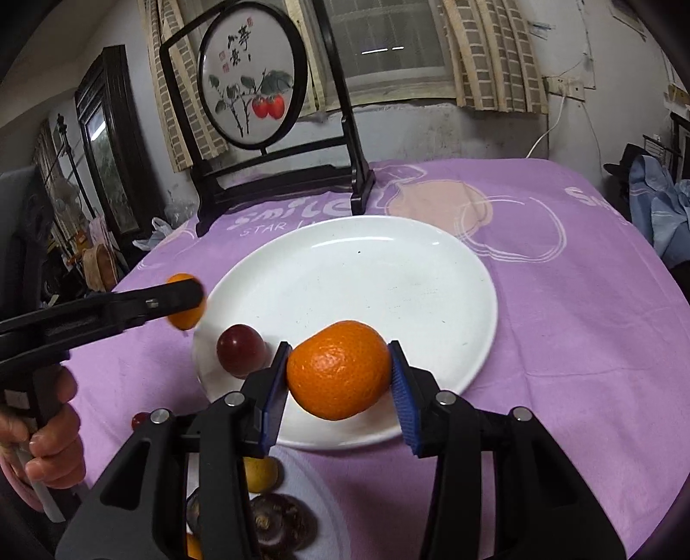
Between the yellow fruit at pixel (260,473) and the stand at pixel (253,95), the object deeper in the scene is the stand.
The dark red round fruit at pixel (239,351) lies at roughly 17.6 cm from the camera.
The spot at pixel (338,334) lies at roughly 10.3 cm from the camera.
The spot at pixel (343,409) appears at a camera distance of 9.0 cm.
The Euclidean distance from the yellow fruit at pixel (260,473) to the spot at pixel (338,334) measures 10.4 cm.
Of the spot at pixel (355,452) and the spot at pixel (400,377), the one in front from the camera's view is the spot at pixel (400,377).
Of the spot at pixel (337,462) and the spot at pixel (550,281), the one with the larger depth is the spot at pixel (550,281).
